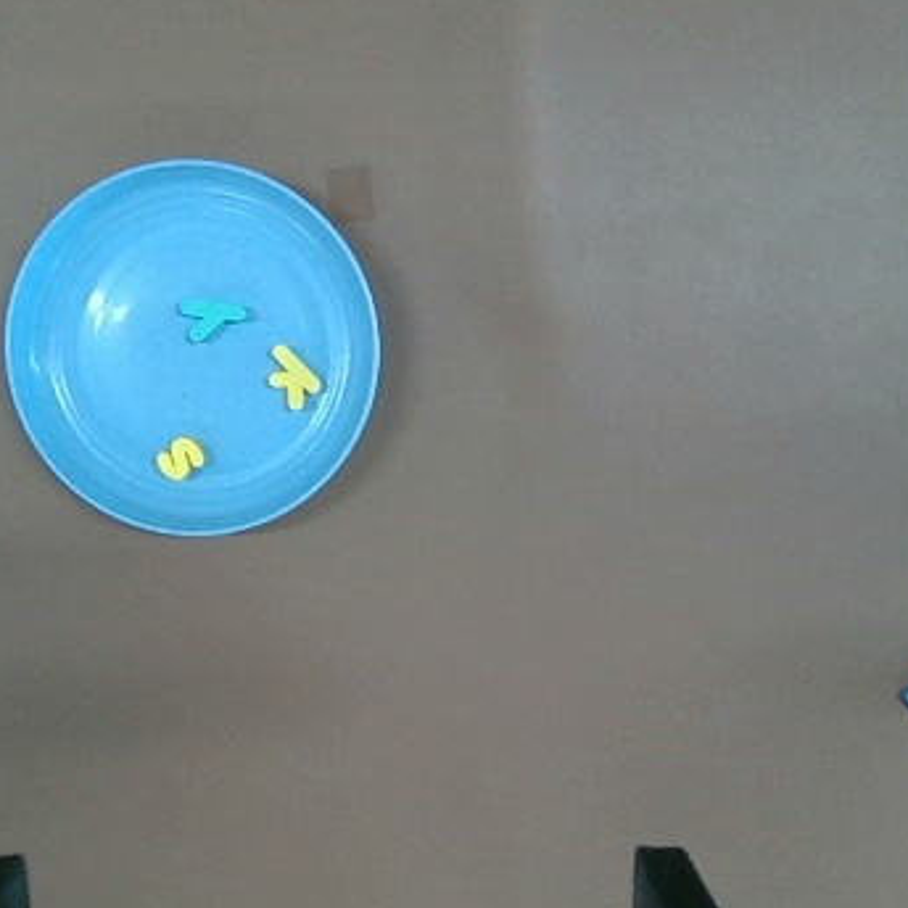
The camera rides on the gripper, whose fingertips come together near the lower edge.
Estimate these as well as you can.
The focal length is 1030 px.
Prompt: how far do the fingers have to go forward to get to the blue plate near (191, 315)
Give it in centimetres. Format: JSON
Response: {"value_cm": 40.3}

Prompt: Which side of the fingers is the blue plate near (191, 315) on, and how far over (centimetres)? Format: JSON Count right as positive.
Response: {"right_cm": -10.4}

